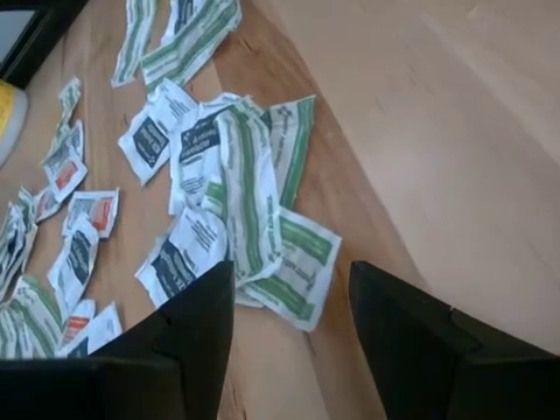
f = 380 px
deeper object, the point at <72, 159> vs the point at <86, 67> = The point at <86, 67>
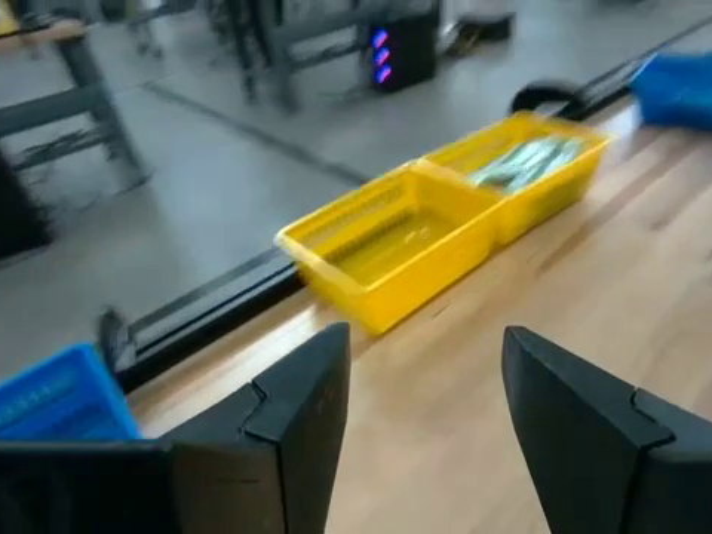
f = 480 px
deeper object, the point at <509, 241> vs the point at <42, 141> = The point at <42, 141>
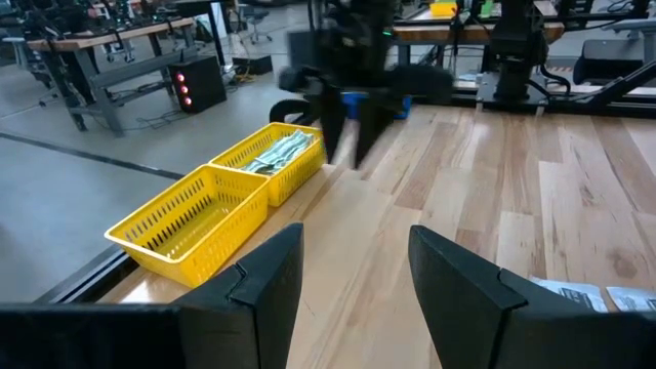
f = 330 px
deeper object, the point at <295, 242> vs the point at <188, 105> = The point at <188, 105>
